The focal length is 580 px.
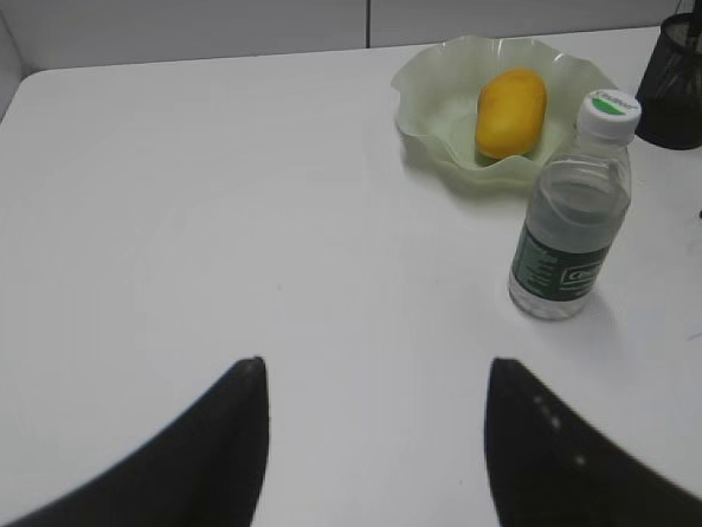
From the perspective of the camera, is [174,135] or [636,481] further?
[174,135]

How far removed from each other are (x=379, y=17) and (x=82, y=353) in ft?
1.609

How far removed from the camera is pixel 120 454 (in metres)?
0.368

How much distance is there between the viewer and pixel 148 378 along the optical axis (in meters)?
0.402

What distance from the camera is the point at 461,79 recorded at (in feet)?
1.986

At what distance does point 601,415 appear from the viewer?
37.9 centimetres

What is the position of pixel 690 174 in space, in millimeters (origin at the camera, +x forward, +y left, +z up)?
(535, -314, 82)

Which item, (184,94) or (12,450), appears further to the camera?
(184,94)

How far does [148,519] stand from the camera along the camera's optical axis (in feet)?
0.222

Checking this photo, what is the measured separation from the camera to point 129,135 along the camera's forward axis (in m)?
0.584

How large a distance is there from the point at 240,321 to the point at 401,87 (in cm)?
27.8

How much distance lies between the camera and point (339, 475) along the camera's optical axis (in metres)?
0.356

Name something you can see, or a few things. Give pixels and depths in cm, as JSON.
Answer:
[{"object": "plate", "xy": [427, 82], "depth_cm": 58.3}]

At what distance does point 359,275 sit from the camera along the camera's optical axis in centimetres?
45.9

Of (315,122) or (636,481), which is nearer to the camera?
(636,481)

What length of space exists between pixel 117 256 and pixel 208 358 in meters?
0.132

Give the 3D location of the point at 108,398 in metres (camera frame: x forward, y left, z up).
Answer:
(0.393, 0.160, -0.089)

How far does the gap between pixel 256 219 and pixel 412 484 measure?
0.256 meters
